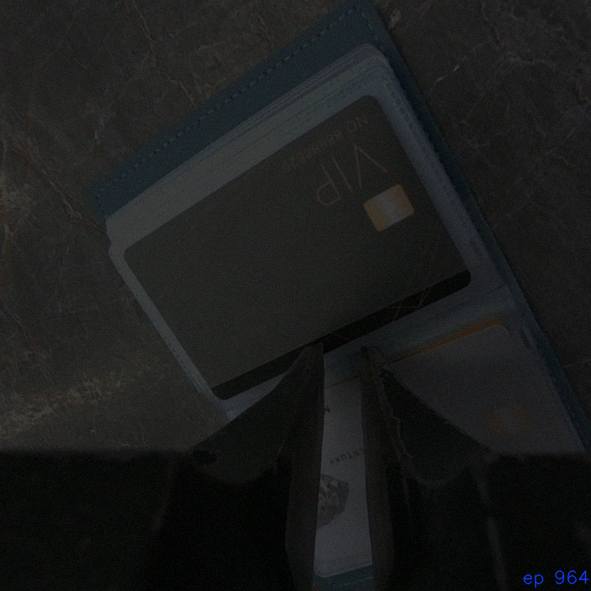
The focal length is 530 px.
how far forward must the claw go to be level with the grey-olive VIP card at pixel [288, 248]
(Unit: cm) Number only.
2.0
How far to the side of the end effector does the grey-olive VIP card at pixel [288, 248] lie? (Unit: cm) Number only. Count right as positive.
-1.4
